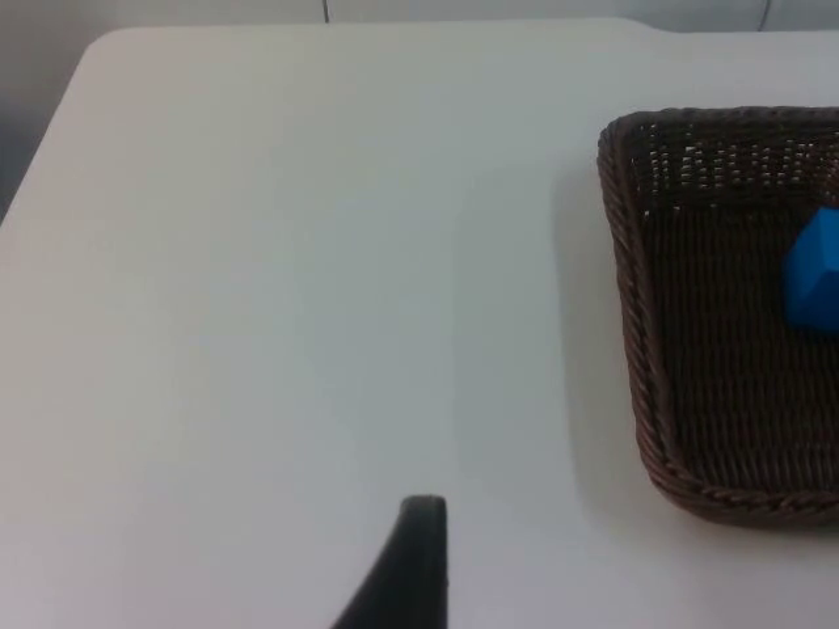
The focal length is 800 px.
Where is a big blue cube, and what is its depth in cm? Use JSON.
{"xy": [814, 267], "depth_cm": 45.8}
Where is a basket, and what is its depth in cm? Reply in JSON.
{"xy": [631, 302], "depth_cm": 43.1}
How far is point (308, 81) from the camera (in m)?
0.684
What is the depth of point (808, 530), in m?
0.417
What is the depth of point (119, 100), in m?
0.672
